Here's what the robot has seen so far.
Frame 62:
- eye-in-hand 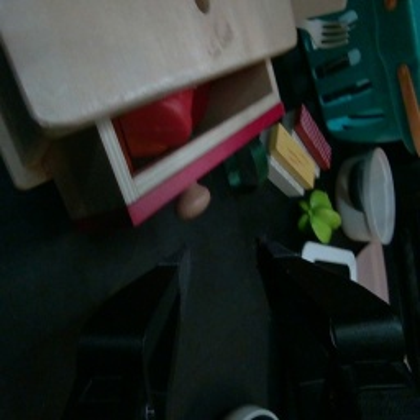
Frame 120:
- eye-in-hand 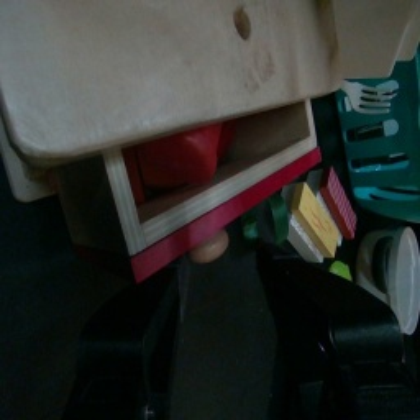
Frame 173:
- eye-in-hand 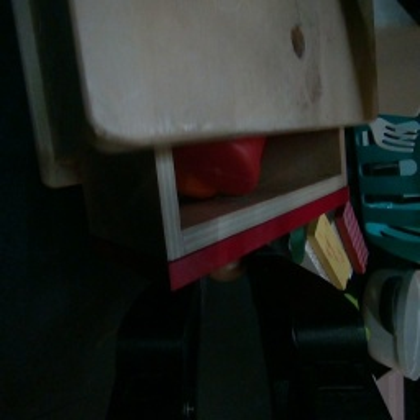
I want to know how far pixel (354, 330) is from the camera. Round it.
3 in

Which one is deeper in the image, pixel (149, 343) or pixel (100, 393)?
Pixel (100, 393)

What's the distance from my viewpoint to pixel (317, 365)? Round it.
3 in

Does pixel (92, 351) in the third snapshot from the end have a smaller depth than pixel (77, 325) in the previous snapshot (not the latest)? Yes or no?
Yes

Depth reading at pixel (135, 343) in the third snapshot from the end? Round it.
3 in

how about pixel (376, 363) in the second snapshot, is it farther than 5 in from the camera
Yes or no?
No

